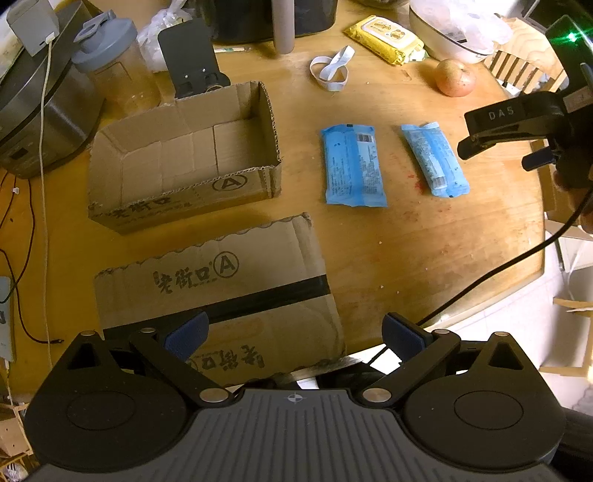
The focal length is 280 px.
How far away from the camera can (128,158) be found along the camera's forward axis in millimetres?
336

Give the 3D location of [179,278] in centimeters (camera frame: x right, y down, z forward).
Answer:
(-10.1, 2.5, 22.9)

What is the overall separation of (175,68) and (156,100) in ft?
0.259

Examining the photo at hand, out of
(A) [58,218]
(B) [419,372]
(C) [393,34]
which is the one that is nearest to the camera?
(B) [419,372]

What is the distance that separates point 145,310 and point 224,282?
81 millimetres

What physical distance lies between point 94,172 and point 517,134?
0.431 meters

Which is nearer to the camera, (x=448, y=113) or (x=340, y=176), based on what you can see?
(x=340, y=176)

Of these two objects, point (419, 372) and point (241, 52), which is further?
point (241, 52)

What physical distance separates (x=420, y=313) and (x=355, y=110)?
0.994 ft

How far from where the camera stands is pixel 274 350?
221 mm

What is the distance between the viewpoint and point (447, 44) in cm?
33.9

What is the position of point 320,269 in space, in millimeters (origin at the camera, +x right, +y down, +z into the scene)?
(22, 16, 235)

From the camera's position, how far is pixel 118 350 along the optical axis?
0.261 ft

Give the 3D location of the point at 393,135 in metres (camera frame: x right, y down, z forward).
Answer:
(0.147, -0.171, 0.365)

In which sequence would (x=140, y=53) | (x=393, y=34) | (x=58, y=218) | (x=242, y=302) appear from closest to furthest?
(x=242, y=302) < (x=140, y=53) < (x=58, y=218) < (x=393, y=34)

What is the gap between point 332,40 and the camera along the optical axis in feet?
1.329

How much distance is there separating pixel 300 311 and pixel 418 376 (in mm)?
165

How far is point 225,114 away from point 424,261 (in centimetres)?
32.7

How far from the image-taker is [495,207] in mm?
352

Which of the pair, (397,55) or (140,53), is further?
(397,55)

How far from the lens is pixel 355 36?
39.5cm

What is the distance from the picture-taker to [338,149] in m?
0.336

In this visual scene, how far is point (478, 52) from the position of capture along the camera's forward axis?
1.050 ft
